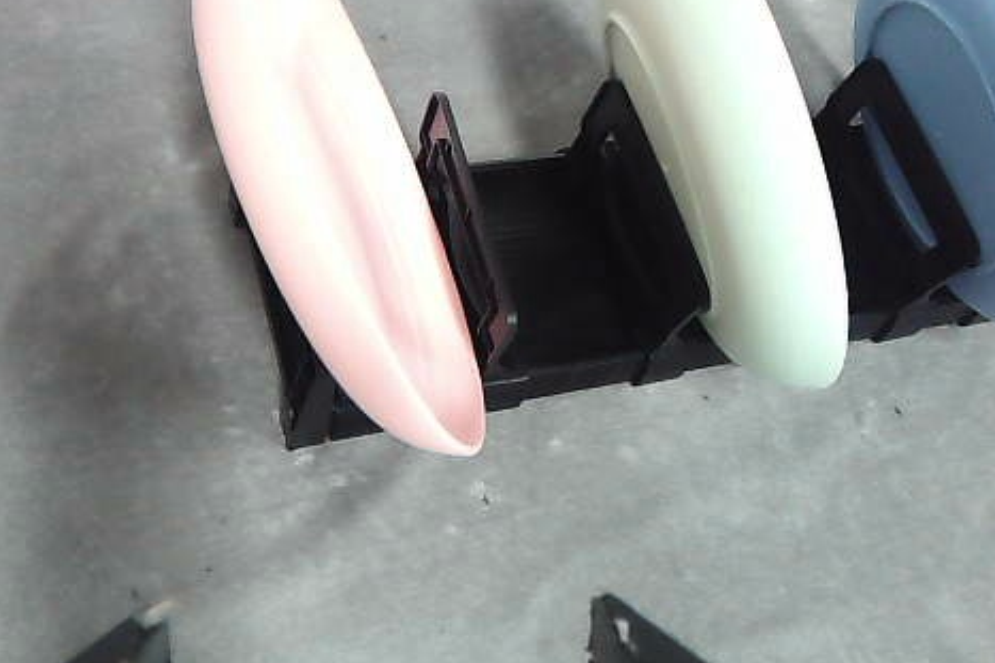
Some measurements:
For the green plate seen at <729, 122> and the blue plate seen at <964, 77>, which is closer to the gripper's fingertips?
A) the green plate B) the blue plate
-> A)
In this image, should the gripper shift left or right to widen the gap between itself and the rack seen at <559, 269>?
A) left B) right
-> A)
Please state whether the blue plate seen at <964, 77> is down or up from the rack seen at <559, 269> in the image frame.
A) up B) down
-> A)
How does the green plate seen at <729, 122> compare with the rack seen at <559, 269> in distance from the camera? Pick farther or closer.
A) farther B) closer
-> B)
